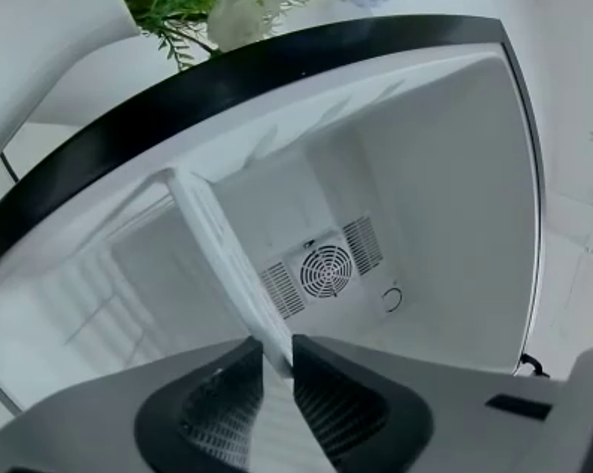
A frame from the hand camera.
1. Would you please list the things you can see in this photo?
A white compartment, a divider, a round fan grille, slotted vents, gripper jaws, flowers and green leaves.
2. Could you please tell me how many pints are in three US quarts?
There are six pints in three US quarts.
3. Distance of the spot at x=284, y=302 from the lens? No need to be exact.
around 0.32 meters
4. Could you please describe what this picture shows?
A dark gripper is held over an open white compartment with a black rim, a white divider, and a round fan grille between two slotted vents, with some flowers and green leaves at the top.
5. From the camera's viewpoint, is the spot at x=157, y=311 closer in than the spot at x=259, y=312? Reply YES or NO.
NO
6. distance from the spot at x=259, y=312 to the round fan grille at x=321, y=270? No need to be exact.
around 0.23 meters
